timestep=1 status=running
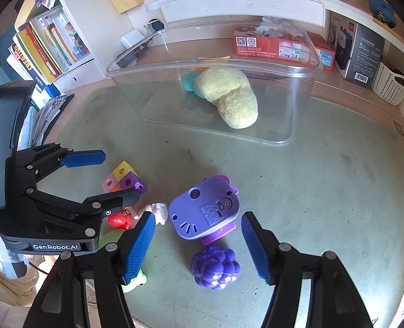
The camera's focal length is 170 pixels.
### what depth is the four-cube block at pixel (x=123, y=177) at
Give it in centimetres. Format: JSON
{"answer_cm": 16.8}

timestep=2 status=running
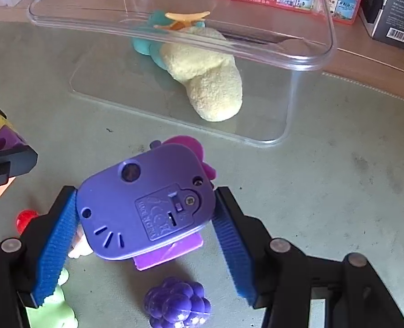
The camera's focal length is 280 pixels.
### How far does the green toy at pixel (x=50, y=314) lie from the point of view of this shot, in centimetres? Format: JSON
{"answer_cm": 13.2}

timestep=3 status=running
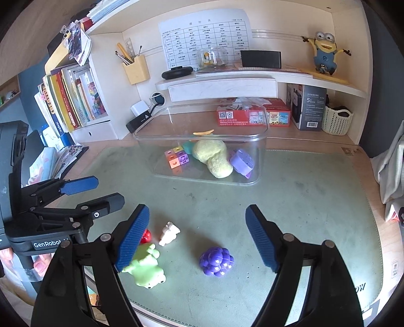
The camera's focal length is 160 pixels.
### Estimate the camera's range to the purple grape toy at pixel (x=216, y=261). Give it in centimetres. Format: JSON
{"answer_cm": 14.1}

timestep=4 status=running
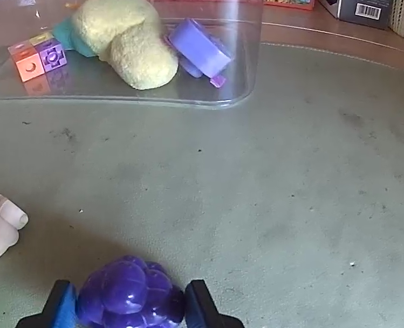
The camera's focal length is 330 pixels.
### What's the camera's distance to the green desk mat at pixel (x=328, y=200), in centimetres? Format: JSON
{"answer_cm": 16.5}

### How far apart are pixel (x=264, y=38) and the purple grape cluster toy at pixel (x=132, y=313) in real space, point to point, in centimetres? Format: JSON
{"answer_cm": 27.0}

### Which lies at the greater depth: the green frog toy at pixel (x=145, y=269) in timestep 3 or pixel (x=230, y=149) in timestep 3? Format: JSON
{"answer": "pixel (x=230, y=149) in timestep 3"}

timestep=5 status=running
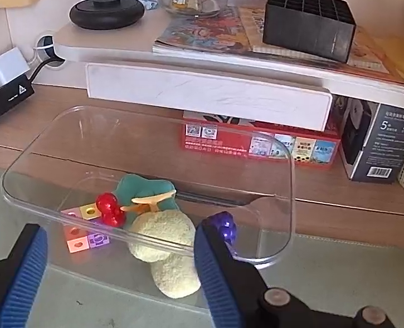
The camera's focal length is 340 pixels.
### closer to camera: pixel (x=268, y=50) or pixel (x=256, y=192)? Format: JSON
{"answer": "pixel (x=268, y=50)"}

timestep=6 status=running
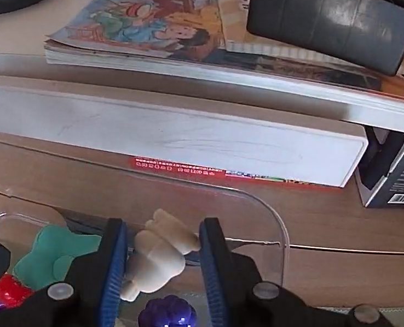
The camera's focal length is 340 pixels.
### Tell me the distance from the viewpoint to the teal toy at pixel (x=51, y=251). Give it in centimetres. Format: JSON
{"answer_cm": 22.3}

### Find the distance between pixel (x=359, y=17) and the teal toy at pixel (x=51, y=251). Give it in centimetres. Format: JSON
{"answer_cm": 24.6}

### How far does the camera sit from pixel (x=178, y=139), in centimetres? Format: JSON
{"answer_cm": 16.9}

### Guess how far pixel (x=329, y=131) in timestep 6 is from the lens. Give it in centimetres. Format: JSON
{"answer_cm": 15.3}

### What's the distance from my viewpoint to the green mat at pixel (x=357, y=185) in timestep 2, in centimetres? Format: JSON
{"answer_cm": 21.1}

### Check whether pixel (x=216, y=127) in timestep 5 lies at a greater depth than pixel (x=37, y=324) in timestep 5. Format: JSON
{"answer": true}

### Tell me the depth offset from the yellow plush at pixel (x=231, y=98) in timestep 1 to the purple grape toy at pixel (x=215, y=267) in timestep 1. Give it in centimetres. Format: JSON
{"answer_cm": -5.8}

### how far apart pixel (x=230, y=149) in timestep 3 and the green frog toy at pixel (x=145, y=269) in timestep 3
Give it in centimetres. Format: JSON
{"answer_cm": 19.4}

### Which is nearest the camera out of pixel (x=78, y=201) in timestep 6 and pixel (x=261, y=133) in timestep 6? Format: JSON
{"answer": "pixel (x=261, y=133) in timestep 6"}

